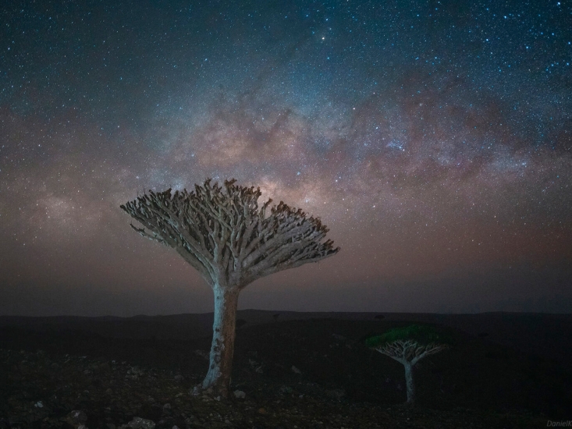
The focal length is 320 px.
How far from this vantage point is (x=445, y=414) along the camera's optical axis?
10.6 m

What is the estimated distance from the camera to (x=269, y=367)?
1687cm

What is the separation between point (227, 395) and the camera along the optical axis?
884 cm

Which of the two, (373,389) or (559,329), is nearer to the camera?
(373,389)

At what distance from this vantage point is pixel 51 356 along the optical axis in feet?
41.3

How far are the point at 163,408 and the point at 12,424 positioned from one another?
2.79m

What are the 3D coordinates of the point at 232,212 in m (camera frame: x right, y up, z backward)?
(-1.65, 0.05, -9.82)

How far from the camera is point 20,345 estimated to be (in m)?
16.8

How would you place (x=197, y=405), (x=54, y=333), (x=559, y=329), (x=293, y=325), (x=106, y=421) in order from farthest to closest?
(x=559, y=329)
(x=293, y=325)
(x=54, y=333)
(x=197, y=405)
(x=106, y=421)

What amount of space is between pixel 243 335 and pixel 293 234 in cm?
1688

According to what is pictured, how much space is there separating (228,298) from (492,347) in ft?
90.3

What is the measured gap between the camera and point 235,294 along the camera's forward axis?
9.86 m

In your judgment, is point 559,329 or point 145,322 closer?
point 145,322

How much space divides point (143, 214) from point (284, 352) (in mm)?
14037

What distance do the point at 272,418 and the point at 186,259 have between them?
518cm

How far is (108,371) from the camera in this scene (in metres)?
10.5

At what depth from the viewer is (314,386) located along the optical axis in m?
14.2

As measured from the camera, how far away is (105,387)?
28.6 feet

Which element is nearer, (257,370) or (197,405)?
(197,405)

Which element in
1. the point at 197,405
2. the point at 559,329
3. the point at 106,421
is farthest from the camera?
the point at 559,329

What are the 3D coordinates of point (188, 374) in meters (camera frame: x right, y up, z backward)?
(-3.81, -6.24, -12.40)

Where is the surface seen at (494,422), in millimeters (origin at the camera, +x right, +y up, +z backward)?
(6462, -6474, -9839)

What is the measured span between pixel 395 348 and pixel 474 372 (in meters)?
11.2
